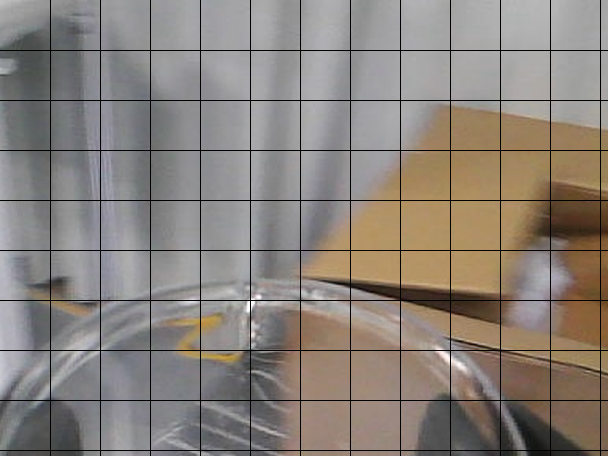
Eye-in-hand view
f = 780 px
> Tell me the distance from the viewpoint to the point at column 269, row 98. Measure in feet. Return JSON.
{"value_ft": 4.6}
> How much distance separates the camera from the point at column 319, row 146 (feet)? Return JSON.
{"value_ft": 4.8}
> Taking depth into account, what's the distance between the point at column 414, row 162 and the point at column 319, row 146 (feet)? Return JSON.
{"value_ft": 1.2}
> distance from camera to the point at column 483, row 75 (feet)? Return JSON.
{"value_ft": 4.4}
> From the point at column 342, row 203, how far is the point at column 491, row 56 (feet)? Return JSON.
{"value_ft": 1.3}
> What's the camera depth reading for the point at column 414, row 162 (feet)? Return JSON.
{"value_ft": 3.8}
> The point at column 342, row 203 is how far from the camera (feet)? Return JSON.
{"value_ft": 5.0}
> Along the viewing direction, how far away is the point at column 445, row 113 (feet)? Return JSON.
{"value_ft": 4.5}
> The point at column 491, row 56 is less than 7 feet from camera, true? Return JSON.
{"value": true}
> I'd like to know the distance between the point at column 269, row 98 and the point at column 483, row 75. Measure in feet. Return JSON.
{"value_ft": 1.2}
